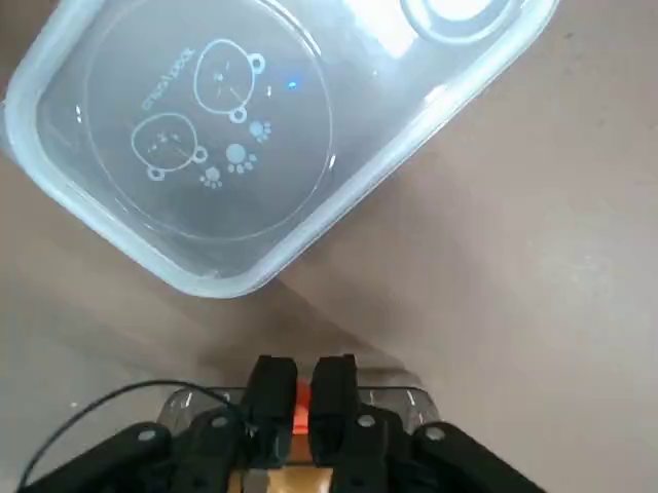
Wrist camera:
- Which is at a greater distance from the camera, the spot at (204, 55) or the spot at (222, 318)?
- The spot at (222, 318) is farther.
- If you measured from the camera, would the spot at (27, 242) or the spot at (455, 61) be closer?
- Pretty sure it's the spot at (455, 61).
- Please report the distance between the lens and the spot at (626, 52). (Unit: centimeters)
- It's roughly 14.4 centimetres from the lens.
